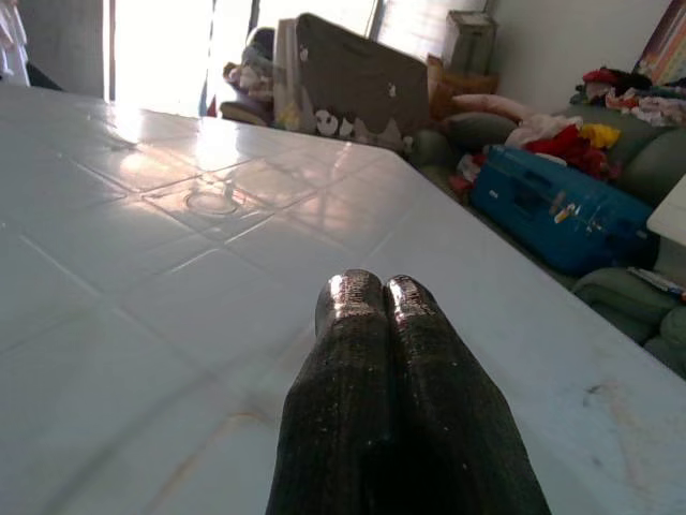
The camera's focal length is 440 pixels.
The distance from the camera to the point at (413, 322) is 7.6 centimetres.
Seen from the camera, of the point at (153, 496) and the point at (188, 258) the further one is the point at (188, 258).
Of the point at (367, 232) and the point at (152, 282), the shallower in depth is the point at (152, 282).
The photo places the point at (91, 399) at a depth of 20.0 centimetres.
The point at (88, 486) is at a depth of 16.6 centimetres.
